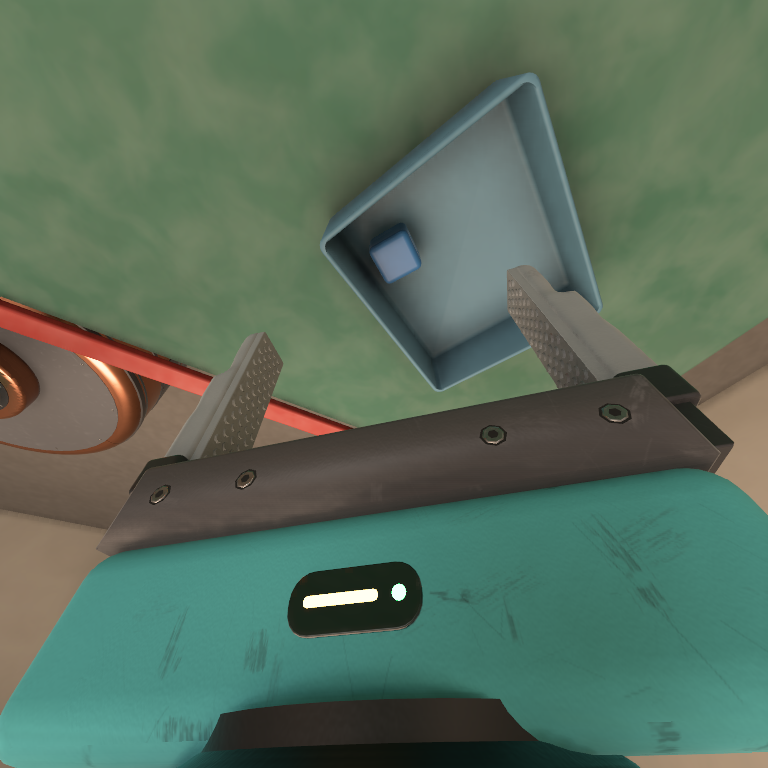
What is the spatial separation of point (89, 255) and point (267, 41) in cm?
23.3

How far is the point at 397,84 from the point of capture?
22.1 centimetres

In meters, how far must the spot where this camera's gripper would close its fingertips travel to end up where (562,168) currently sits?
0.164

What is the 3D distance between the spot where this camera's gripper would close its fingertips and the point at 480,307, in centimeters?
20.7

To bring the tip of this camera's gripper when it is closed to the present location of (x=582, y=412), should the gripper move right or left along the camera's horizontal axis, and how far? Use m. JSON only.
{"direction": "right", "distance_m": 0.035}

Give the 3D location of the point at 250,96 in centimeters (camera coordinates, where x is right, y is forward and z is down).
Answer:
(-9.3, 22.4, -19.9)

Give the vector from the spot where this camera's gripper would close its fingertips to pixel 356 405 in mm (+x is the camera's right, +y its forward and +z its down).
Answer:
(-36, 269, 57)

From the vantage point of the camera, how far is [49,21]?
20.0 cm

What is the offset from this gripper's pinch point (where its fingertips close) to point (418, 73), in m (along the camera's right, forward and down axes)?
(0.023, 0.068, -0.180)

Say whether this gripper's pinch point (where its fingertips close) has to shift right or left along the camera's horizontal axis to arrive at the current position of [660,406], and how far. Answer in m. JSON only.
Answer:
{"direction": "right", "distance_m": 0.047}

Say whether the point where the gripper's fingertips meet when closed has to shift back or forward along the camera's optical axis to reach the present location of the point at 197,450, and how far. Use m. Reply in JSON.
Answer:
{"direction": "back", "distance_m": 0.051}

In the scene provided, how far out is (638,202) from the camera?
0.887 feet

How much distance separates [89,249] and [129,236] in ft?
0.139

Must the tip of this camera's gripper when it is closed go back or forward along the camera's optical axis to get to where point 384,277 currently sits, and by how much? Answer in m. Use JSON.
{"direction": "forward", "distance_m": 0.125}

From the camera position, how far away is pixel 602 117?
0.234 metres

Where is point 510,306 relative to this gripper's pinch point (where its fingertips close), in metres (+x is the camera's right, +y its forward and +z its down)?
(0.055, -0.009, -0.004)

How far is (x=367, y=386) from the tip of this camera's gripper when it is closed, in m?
0.251

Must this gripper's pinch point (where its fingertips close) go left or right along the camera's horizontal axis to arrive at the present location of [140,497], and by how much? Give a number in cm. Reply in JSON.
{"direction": "left", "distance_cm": 5.4}

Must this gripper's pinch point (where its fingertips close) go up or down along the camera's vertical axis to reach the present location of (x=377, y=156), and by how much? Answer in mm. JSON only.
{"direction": "up", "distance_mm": 145}

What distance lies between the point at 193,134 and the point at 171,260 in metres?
0.107
